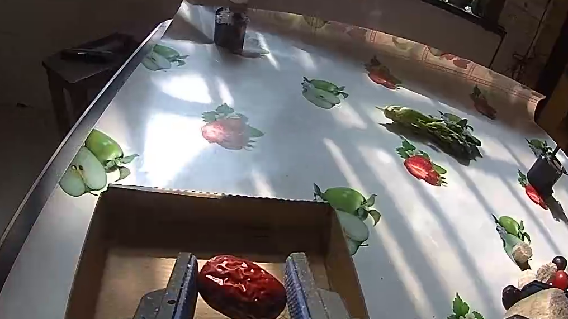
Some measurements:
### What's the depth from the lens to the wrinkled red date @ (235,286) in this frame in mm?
It's 112 millimetres away.

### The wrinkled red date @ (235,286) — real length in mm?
That's around 32 millimetres.

